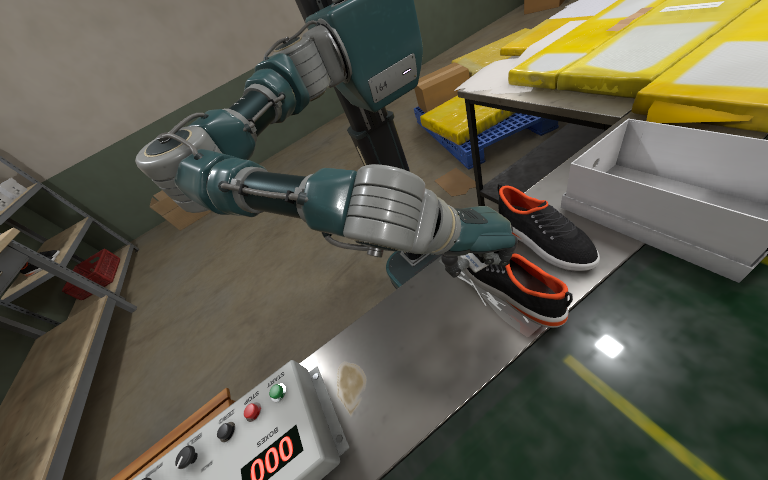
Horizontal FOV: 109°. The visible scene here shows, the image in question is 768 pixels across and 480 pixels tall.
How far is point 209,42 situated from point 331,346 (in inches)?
139.74

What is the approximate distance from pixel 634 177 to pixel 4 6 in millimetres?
4140

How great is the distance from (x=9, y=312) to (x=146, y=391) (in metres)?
1.44

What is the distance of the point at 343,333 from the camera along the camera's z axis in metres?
0.59

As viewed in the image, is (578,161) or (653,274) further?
(578,161)

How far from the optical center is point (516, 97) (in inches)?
39.27

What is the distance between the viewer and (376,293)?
157.6 cm

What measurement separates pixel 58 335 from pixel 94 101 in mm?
2130

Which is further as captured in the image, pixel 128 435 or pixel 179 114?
pixel 179 114

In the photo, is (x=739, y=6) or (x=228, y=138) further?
(x=739, y=6)

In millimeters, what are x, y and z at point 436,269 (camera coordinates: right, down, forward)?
(118, 66, 616)

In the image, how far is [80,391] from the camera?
1.56m

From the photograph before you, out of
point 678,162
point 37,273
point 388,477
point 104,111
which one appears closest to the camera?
point 388,477

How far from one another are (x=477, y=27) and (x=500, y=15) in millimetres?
474

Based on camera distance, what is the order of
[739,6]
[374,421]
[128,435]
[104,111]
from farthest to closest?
[104,111]
[128,435]
[739,6]
[374,421]

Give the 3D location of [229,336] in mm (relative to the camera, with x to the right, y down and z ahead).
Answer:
(-978, 611, 1737)

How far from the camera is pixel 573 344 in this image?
1.426 feet

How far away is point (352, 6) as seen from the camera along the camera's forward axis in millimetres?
540

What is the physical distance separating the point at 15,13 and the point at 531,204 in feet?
12.99

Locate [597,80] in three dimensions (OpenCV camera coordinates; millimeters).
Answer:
(636, -475, 817)

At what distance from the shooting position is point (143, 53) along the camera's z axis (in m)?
2.60

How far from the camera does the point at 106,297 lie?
210.5cm

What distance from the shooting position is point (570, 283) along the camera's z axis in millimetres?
497
